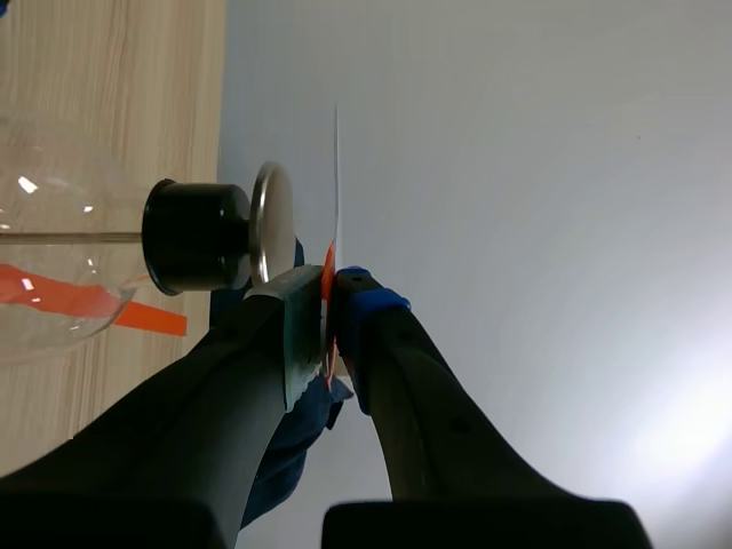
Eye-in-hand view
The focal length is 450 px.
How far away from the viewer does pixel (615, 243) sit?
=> 102.5 centimetres.
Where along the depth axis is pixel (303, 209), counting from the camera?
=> 97.6 centimetres.
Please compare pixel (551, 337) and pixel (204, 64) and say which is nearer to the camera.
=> Pixel (204, 64).
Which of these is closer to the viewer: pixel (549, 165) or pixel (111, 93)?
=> Pixel (111, 93).
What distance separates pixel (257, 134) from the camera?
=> 89.1 centimetres.
